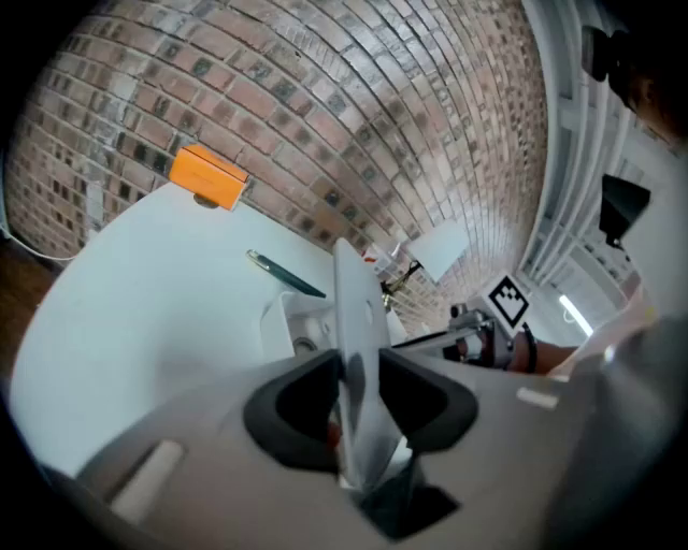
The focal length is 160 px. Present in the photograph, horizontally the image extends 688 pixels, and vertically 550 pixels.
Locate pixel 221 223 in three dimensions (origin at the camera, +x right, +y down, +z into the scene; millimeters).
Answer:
(-244, -99, 262)

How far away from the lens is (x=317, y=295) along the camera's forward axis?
30.8cm

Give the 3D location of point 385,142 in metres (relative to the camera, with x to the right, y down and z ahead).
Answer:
(0.107, -0.375, 0.377)

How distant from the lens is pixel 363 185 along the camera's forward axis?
17.87 inches

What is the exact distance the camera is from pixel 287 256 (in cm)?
37.5

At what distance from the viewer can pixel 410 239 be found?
2.224 ft

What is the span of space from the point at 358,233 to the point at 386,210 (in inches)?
5.12

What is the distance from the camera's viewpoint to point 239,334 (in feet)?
0.564

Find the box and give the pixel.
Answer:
(290, 322)

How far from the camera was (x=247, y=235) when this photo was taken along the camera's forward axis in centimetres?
30.5

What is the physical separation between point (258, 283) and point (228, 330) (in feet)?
0.335

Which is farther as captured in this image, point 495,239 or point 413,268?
point 495,239

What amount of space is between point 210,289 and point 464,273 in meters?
1.503

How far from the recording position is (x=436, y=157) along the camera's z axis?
44.6 centimetres

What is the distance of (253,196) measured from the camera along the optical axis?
0.370 meters

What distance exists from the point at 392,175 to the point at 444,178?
0.243 metres

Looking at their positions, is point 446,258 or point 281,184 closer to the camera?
point 281,184

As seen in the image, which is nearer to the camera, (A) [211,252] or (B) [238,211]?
(A) [211,252]
